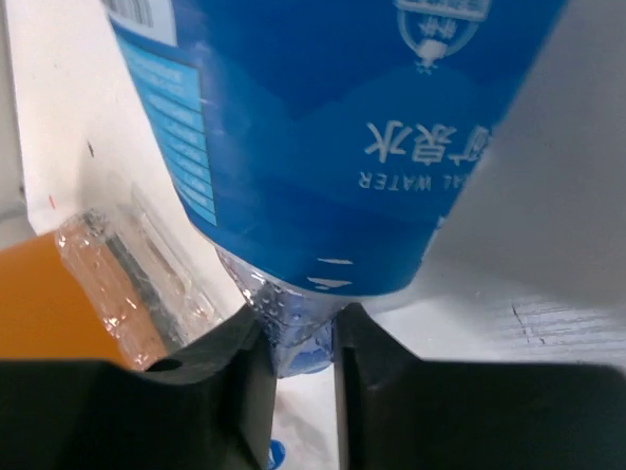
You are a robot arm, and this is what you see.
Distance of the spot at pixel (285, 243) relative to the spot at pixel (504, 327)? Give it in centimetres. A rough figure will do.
~9 cm
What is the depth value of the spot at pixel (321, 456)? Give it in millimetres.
~274 mm
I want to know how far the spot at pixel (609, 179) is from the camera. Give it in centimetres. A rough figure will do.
~9 cm
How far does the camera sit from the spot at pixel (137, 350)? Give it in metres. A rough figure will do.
~0.30 m
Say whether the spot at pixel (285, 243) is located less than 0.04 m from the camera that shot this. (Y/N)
N
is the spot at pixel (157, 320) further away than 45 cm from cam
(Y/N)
N
